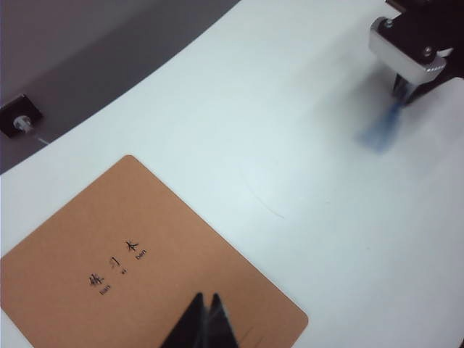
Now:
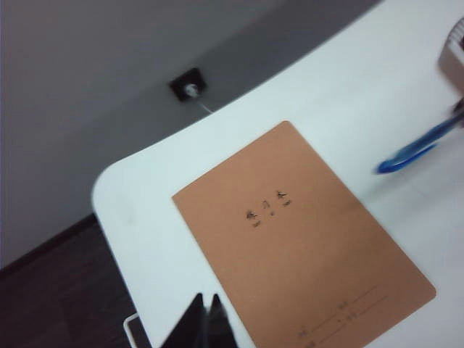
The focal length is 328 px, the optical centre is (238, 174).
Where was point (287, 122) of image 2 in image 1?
[130, 156]
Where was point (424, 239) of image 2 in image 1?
[289, 264]
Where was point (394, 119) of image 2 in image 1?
[243, 143]
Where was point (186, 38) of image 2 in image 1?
[4, 63]
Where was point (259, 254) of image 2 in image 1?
[112, 329]
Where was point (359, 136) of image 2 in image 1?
[211, 164]
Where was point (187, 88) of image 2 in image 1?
[16, 121]
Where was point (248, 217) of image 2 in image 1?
[92, 283]
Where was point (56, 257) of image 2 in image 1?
out of view
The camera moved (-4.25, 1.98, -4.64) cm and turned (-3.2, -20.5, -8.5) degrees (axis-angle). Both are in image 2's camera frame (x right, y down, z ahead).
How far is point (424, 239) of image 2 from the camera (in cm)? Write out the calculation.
Match in image 1: (289, 264)
Lens distortion: small
Corrected for the turn = (289, 264) rotated by (3.2, 20.5, 8.5) degrees = (405, 271)
Disparity in y = 271 - 239 = 32 px
Pixels from centre = 271 - 174 = 97 px
Depth = (focal length · move down - pixels from centre · move ahead) / disparity = (328 · 1.98 - 97 · (-4.64)) / 32 = (649.44 - (-450.08)) / 32 = 1099.52 / 32 = 34.4 cm
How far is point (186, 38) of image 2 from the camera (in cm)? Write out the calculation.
Match in image 1: (4, 63)
Lens distortion: small
Corrected for the turn = (4, 63) rotated by (3.2, 20.5, 8.5) degrees = (163, 40)
Disparity in x = 163 - 186 = -23 px
Pixels from centre = 163 - 238 = -75 px
Depth = (focal length · move right - pixels from centre · move ahead) / disparity = (328 · (-4.25) - (-75) · (-4.64)) / (-23) = (-1394 - 348) / (-23) = -1742 / (-23) = 75.7 cm
